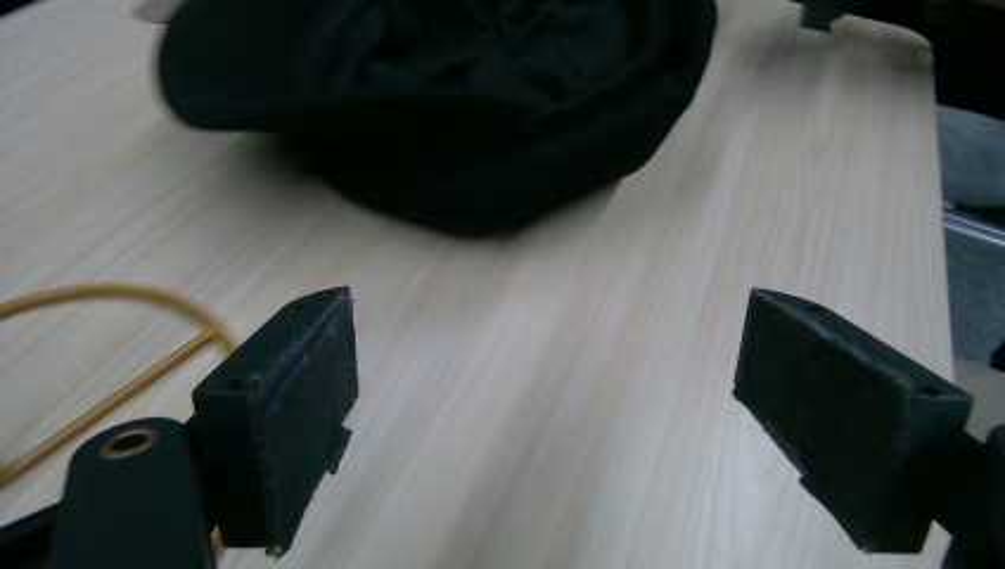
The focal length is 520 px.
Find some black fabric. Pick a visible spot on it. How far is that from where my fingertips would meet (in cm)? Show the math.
Where the fingertips would meet: pixel (546, 318), depth ≈ 11.4 cm
Black fabric: pixel (475, 96), depth ≈ 21.0 cm
Ahead = object depth - fingertip depth = 21.0 - 11.4 = 9.6 cm
Right of the fingertips ≈ -2.1 cm
Down from the fingertips ≈ -8.5 cm
Distance = sqrt(ahead^2 + right^2 + down^2) = sqrt(9.6^2 + (-2.1)^2 + (-8.5)^2) = 13.0 cm
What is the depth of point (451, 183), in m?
0.228
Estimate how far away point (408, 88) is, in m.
0.206
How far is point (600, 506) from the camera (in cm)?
18.2
